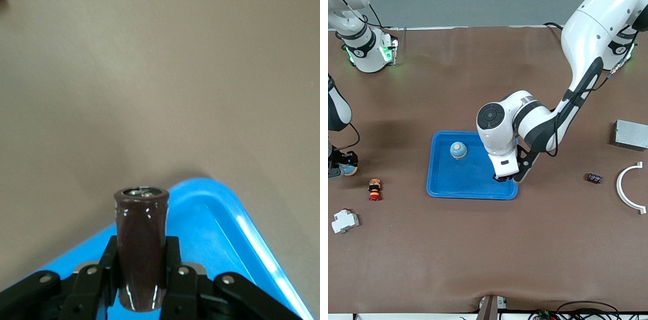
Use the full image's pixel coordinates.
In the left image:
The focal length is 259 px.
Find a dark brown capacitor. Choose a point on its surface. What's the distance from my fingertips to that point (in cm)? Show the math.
Where the fingertips would meet: pixel (143, 260), depth ≈ 16.4 cm
Dark brown capacitor: pixel (141, 246), depth ≈ 12.8 cm
Forward = object depth − fingertip depth = 12.8 − 16.4 = -3.6 cm
Right of the fingertips ≈ 0.1 cm
Down from the fingertips ≈ -2.1 cm
Distance = √(forward² + right² + down²) = √((-3.6)² + 0.1² + (-2.1)²) = 4.2 cm
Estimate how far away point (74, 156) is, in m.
0.26
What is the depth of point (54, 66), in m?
0.26
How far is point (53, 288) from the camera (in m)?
0.11
